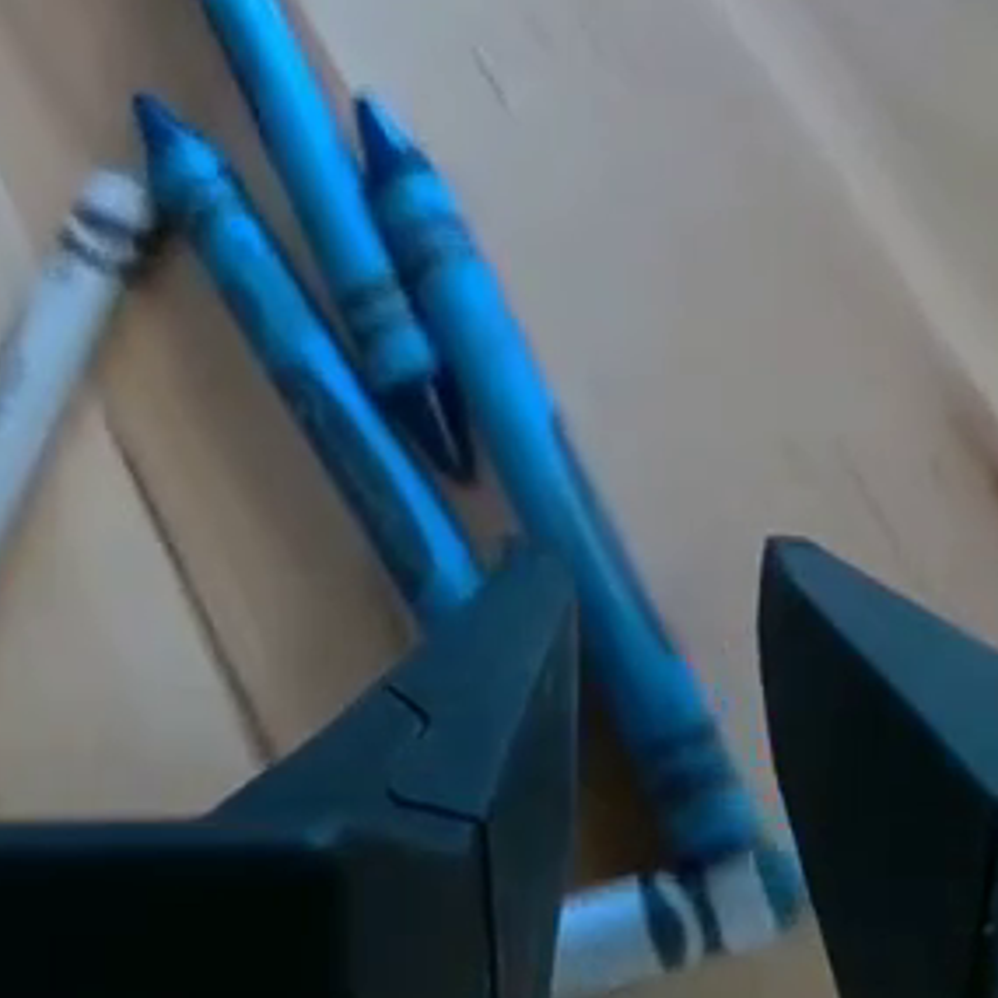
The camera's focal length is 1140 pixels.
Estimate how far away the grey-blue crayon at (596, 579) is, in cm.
12.5
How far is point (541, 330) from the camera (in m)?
0.13
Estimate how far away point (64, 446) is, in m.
0.13
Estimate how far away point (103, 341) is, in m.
0.14
